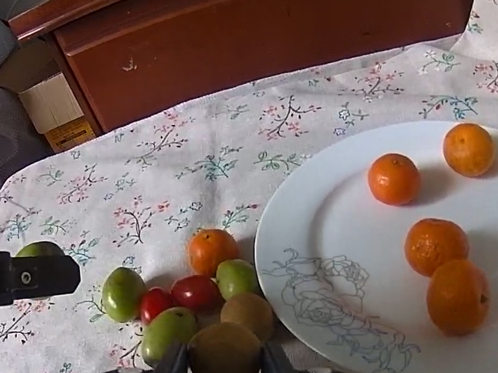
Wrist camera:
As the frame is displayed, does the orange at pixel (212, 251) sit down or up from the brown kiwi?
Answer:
up
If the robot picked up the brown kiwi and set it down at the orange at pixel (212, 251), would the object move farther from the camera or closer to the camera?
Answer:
farther
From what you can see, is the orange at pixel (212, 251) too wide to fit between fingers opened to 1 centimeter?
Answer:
yes
